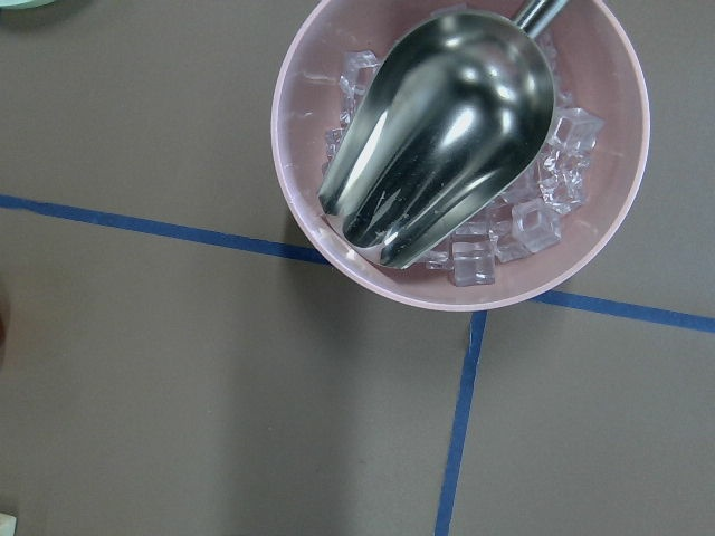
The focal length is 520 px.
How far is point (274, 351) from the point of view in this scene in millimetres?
374

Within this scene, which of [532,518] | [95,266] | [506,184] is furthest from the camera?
[95,266]

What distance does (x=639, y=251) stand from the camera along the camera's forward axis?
0.360 meters

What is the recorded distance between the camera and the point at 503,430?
36.3cm

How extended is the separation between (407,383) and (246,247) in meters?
0.152

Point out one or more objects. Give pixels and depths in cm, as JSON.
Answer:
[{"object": "pink bowl", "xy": [301, 190], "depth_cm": 29.9}]

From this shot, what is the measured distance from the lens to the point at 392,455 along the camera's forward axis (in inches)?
14.44

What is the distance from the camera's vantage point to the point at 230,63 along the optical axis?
38.2 cm

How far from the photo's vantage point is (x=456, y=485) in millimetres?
364

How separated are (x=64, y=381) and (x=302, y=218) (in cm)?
24.0

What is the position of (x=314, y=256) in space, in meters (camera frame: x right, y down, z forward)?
(-0.032, -0.007, 0.374)

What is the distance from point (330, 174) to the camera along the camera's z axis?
0.305m

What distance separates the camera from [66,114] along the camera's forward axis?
38.9cm

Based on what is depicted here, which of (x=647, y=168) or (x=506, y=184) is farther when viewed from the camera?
(x=647, y=168)

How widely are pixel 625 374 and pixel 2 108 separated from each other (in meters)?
0.498

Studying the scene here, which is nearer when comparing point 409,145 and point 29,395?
point 409,145

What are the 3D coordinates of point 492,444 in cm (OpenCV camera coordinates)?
(9.3, 12.6, 36.3)

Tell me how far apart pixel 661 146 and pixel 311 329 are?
27.9cm
